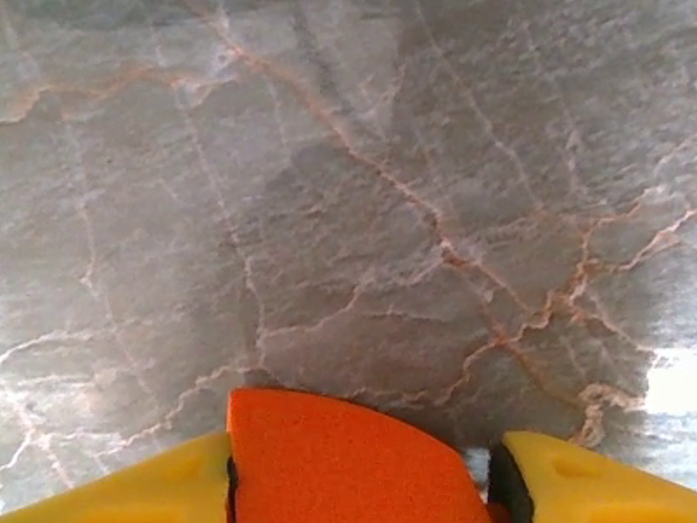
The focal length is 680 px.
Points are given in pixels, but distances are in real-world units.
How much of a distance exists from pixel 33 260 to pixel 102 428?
2.8cm

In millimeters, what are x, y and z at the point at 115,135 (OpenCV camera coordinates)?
(-30, -16, 88)

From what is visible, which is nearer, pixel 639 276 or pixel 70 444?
pixel 639 276

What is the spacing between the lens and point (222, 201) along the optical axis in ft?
0.293

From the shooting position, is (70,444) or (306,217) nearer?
(306,217)

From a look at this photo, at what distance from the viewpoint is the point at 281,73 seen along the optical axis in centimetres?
8.2

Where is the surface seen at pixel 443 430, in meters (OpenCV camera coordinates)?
(0.013, 0.024, 0.097)

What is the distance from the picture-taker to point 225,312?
0.312 ft

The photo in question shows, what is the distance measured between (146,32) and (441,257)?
0.046m

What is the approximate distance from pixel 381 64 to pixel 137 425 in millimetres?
65

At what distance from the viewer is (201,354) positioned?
0.098 metres

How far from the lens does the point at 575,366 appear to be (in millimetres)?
90

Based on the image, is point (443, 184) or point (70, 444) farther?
point (70, 444)

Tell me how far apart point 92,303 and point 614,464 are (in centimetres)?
7.2

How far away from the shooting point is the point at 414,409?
96 millimetres

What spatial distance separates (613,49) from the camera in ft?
0.244

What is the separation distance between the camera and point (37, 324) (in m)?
0.101
